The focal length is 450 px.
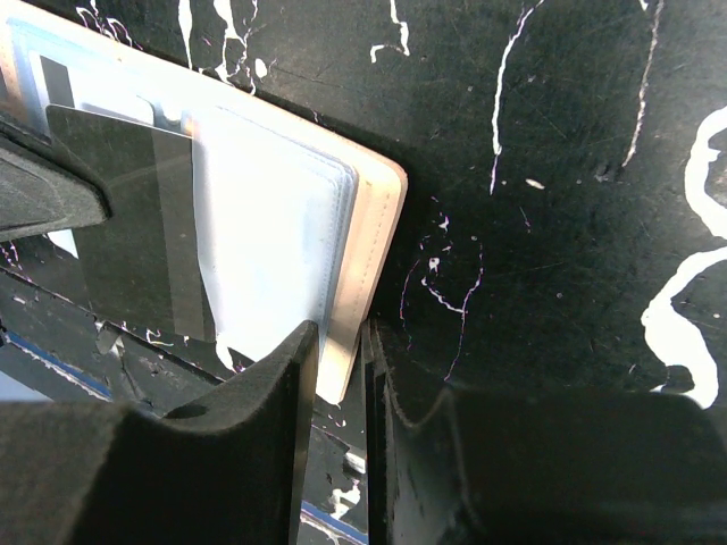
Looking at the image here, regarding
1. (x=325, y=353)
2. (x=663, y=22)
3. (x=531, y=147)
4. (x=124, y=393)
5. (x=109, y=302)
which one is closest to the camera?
(x=663, y=22)

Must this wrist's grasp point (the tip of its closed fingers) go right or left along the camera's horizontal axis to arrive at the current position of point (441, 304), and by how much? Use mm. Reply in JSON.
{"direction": "right", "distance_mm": 32}

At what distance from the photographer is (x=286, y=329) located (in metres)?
0.160

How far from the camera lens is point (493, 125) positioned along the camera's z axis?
10.4 cm

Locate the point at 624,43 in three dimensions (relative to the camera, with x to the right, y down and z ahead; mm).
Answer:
(51, -45, 86)

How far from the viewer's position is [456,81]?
4.04 inches

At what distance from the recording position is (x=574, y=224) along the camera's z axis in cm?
10.7

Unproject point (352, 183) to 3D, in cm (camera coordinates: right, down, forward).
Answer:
(-0.3, -2.5, 11.8)

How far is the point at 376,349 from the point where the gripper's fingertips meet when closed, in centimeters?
3.8

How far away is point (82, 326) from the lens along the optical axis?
10.26 inches

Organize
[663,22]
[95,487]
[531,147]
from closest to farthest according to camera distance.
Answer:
[95,487], [663,22], [531,147]

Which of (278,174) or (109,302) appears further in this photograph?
(109,302)

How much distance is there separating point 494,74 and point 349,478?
18.5 cm

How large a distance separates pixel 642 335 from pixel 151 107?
6.11 inches

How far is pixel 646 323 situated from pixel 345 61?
0.100 m

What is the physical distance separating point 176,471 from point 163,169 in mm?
123

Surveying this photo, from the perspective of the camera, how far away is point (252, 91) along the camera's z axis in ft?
0.418

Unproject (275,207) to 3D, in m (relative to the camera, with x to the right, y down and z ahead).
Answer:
(-0.027, -0.021, 0.135)

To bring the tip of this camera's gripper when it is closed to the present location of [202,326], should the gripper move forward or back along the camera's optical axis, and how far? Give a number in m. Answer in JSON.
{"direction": "forward", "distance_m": 0.034}

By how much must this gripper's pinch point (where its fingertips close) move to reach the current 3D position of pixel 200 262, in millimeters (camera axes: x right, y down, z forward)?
(-52, -22, 14)

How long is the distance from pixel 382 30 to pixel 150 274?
12.3 cm

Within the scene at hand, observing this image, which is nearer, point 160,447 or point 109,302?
point 160,447

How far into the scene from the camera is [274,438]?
7.1 centimetres

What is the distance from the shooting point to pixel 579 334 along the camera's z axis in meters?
0.121

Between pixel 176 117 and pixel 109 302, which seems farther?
pixel 109 302

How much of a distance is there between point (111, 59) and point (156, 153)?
0.032m

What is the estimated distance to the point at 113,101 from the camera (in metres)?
0.142
